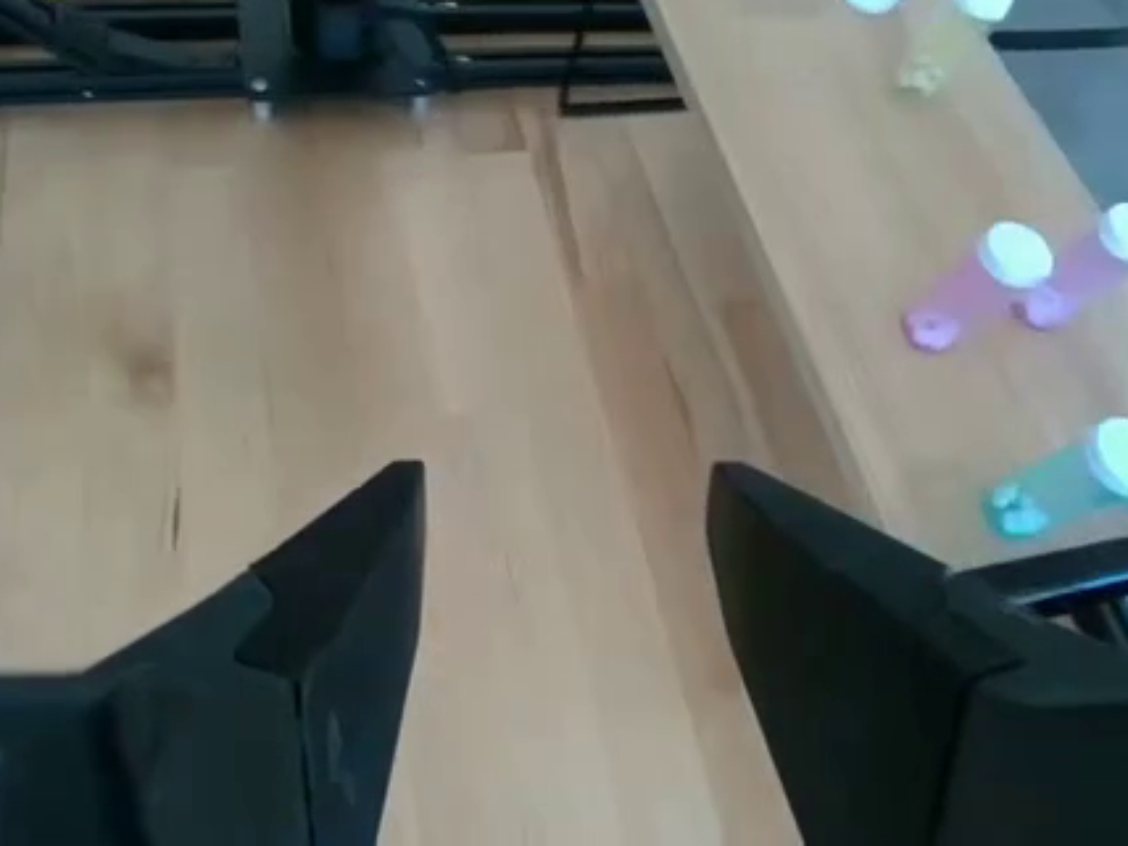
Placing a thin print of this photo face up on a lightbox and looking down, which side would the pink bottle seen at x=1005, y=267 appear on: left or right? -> Right
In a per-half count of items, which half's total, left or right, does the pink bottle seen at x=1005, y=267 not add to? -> Left
